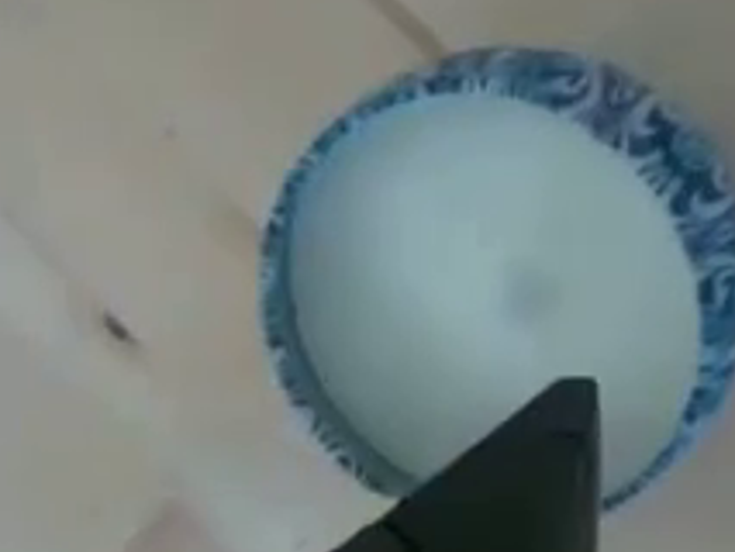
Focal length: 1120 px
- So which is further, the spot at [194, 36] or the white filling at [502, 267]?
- the spot at [194, 36]
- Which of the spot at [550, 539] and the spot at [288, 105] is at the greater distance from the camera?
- the spot at [288, 105]
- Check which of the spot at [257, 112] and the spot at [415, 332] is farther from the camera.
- the spot at [257, 112]
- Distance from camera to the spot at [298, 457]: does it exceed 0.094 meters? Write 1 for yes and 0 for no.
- 1
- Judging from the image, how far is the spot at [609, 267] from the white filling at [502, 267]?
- 0.014 meters
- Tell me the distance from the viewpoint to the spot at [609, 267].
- 0.136 meters
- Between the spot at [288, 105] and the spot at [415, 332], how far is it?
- 0.051 meters
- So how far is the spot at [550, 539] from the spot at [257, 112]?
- 0.117 meters
